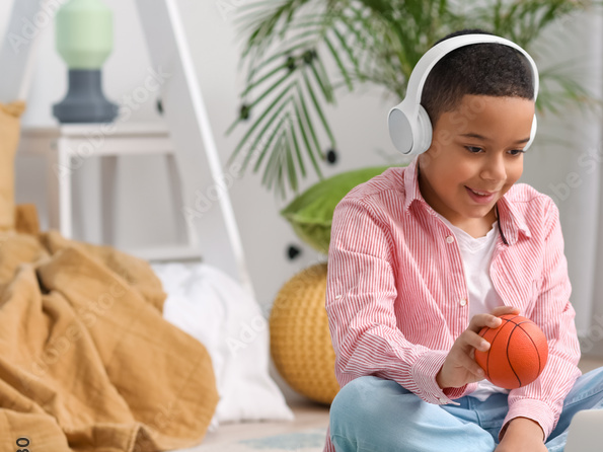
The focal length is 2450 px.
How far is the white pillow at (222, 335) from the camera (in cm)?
420.6
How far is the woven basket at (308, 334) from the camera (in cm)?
437.6
